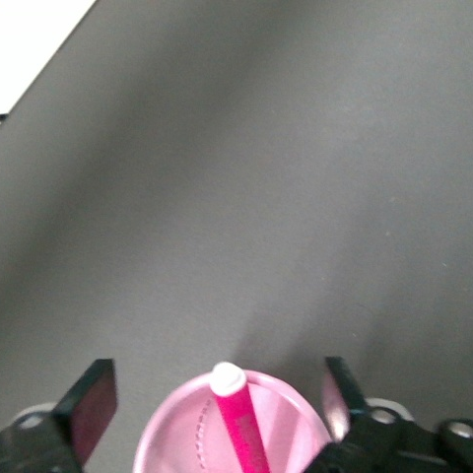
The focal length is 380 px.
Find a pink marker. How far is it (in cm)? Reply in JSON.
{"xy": [229, 384], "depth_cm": 15.4}
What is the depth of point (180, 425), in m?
0.20
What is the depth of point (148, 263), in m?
0.29
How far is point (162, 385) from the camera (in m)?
0.27
